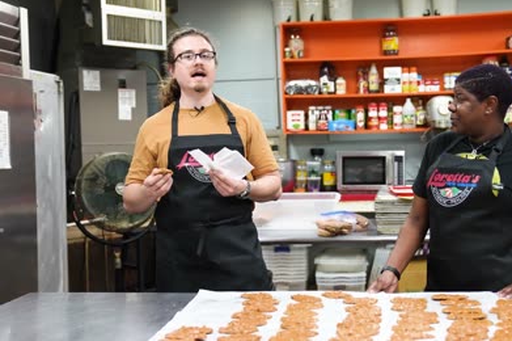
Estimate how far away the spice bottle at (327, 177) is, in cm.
550.8
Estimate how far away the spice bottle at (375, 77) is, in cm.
535.2
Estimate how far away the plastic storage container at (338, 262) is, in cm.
392.2
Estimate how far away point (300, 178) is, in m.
5.49
